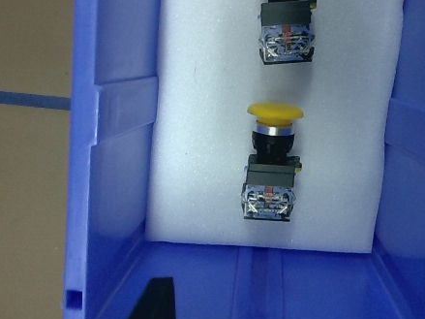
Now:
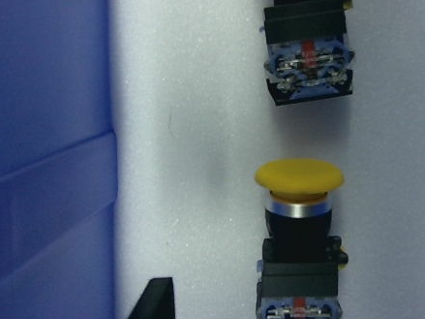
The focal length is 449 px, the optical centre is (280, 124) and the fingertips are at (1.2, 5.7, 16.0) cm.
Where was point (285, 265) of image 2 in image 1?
[262, 165]
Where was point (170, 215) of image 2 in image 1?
[190, 135]
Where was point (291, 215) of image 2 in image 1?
[268, 134]
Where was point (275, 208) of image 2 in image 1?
[258, 130]
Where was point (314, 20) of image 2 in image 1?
[291, 13]
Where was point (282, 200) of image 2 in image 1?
[263, 124]
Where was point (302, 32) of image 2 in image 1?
[284, 20]
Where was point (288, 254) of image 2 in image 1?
[264, 159]
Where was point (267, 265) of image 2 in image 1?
[251, 164]
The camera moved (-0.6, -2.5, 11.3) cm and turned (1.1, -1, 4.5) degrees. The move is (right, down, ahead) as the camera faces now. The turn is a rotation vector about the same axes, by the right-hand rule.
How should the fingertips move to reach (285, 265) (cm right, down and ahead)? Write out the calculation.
In image 1: (262, 165)
Lens distortion: small
With the camera's turn undone = (262, 165) rotated by (-1.1, 1, -4.5) degrees = (273, 175)
Parallax in y = 175 - 265 = -90 px
Pixels from centre = 175 - 124 = 51 px
Depth = (focal length * move down - pixels from centre * move ahead) / parallax = (449 * (-2.5) - 51 * 11.3) / (-90) = (-1122.5 - 576.3) / (-90) = -1698.8 / (-90) = 18.9 cm
Right of the camera = (x - centre x) * depth / focal length = (285 - 280) * 18.9 / 449 = 0.2 cm
Down from the camera = (y - centre y) * depth / focal length = (265 - 124) * 18.9 / 449 = 5.9 cm
From the fingertips = (right, down, depth) - fingertips = (0.2, 5.9, 18.9) - (1.2, 5.7, 16.0) = (-1.0, 0.2, 2.9) cm
Would the fingertips close on that exact spot? no
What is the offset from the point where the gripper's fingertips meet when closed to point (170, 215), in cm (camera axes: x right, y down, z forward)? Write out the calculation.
In image 1: (190, 135)
Lens distortion: small
With the camera's turn undone = (190, 135) rotated by (-1.1, 1, -4.5) degrees = (200, 150)
Parallax in y = 150 - 215 = -65 px
Pixels from centre = 150 - 124 = 26 px
Depth = (focal length * move down - pixels from centre * move ahead) / parallax = (449 * (-2.5) - 26 * 11.3) / (-65) = (-1122.5 - 293.8) / (-65) = -1416.3 / (-65) = 21.8 cm
Right of the camera = (x - centre x) * depth / focal length = (170 - 280) * 21.8 / 449 = -5.3 cm
Down from the camera = (y - centre y) * depth / focal length = (215 - 124) * 21.8 / 449 = 4.4 cm
From the fingertips = (right, down, depth) - fingertips = (-5.3, 4.4, 21.8) - (1.2, 5.7, 16.0) = (-6.5, -1.3, 5.8) cm
Would the fingertips close on that exact spot? no
